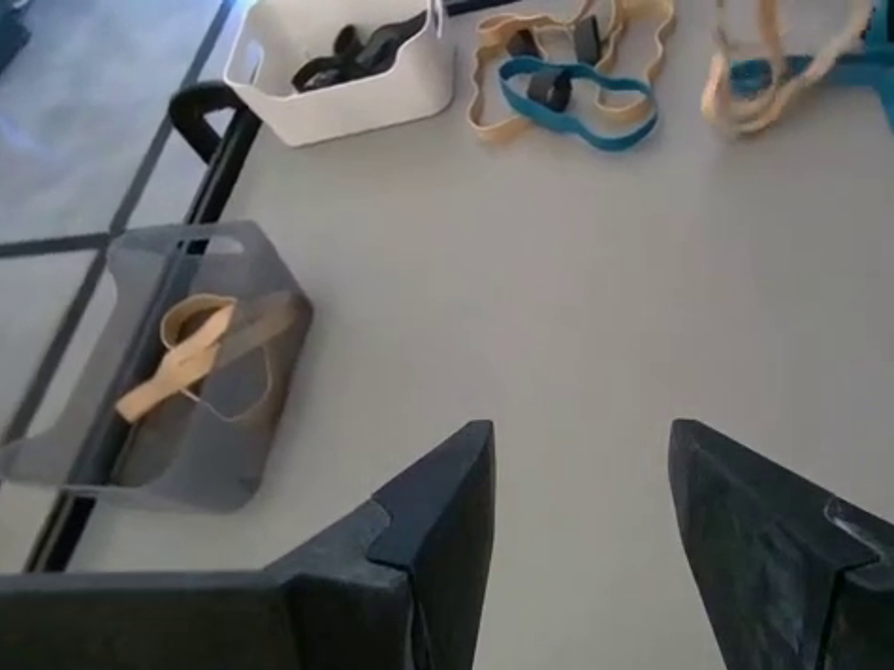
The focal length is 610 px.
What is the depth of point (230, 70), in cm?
55.0
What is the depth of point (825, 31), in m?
0.500
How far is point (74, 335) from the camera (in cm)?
179.3
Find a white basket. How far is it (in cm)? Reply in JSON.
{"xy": [290, 27], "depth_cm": 61.2}
